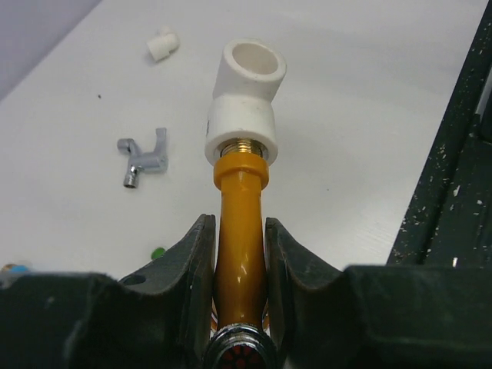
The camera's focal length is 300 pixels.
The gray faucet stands 2.6 centimetres high.
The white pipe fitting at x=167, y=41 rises 3.4 centimetres from the table.
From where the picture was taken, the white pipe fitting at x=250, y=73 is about 14.7 centimetres away.
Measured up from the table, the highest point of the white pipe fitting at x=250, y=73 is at 27.6 centimetres.
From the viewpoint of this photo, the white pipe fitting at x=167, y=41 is 51.9 centimetres away.
